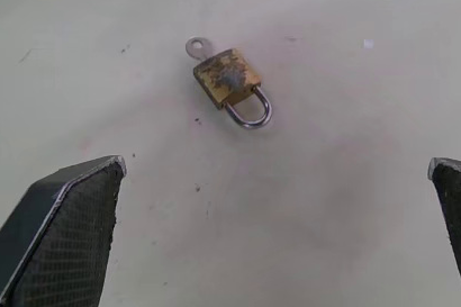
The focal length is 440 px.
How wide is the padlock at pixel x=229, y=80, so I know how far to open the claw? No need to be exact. 23 mm
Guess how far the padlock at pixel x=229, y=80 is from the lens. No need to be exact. 187 mm
